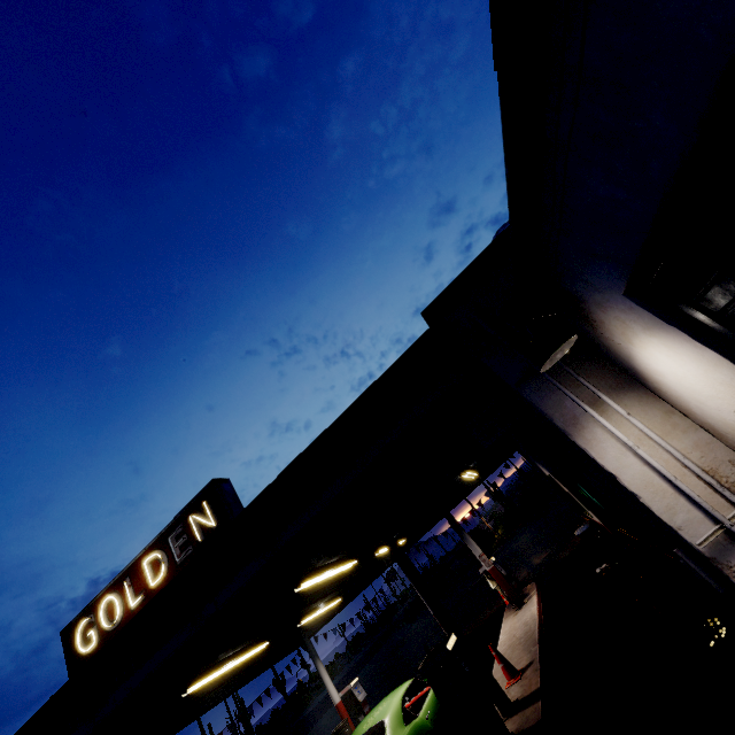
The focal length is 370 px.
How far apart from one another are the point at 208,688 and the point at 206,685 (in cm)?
11

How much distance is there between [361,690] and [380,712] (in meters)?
8.90

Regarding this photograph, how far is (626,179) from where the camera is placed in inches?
79.9

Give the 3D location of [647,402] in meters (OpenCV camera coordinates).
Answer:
(2.87, 0.36, 3.77)

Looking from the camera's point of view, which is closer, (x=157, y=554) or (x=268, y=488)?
(x=268, y=488)

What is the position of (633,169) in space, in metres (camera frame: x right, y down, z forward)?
(1.41, -1.05, 1.95)

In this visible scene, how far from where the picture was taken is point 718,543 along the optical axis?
3270mm

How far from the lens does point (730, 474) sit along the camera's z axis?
3365 millimetres

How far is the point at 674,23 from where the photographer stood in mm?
1345

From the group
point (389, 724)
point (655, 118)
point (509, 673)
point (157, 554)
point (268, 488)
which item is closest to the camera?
point (655, 118)

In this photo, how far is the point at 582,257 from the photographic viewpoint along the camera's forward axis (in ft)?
9.56

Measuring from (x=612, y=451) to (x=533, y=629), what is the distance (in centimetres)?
816

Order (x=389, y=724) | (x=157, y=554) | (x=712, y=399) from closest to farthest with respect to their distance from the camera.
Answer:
(x=712, y=399), (x=389, y=724), (x=157, y=554)

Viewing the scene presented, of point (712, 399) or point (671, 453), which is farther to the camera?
point (671, 453)

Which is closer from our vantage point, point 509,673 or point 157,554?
point 509,673

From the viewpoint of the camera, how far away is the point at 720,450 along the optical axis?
344 cm

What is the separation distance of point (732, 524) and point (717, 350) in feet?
5.79

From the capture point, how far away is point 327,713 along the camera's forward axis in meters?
24.6

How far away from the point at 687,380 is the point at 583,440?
111 cm

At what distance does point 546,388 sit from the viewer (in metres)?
4.18

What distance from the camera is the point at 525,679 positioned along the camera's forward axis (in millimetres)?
7219

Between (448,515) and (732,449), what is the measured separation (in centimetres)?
1122

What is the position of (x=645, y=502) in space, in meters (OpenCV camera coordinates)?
(2.69, 1.30, 3.54)
